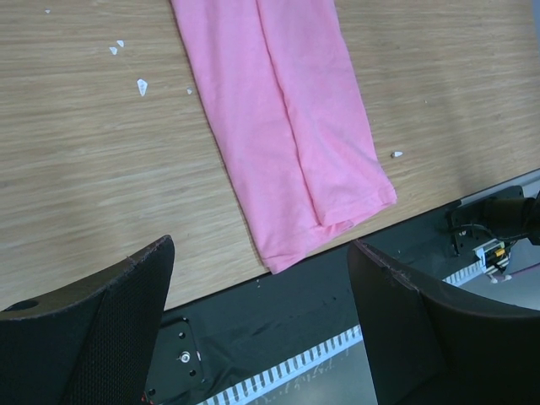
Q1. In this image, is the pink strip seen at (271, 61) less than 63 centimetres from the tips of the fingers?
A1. yes

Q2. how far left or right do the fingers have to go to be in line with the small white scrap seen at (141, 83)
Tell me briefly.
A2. 12.4 centimetres to the left, roughly.

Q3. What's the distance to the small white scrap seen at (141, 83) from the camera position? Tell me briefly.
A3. 32.7 centimetres, roughly.

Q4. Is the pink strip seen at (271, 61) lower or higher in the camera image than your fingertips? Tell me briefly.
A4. In the camera image, the pink strip seen at (271, 61) appears higher than the fingertips.

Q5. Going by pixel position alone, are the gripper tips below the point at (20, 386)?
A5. No.

